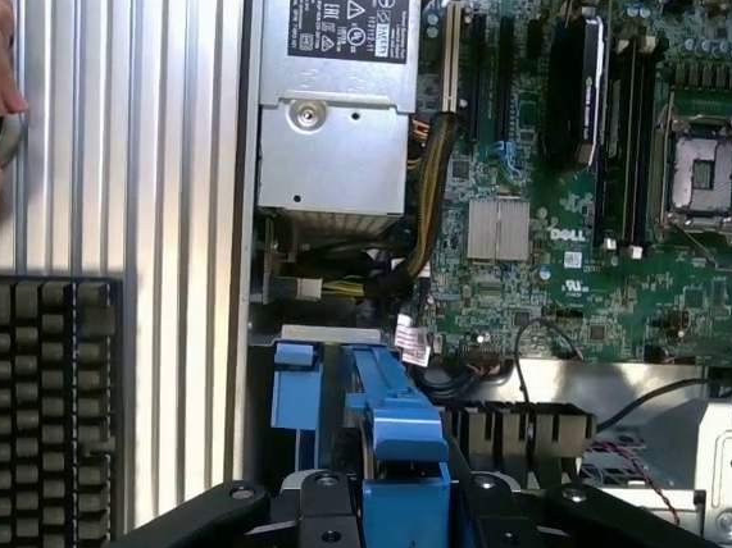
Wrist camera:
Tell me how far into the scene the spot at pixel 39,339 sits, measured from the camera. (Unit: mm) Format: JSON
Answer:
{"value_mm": 340}
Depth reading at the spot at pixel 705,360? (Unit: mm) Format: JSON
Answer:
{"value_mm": 386}
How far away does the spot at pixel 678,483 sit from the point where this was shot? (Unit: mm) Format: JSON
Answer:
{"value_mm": 308}
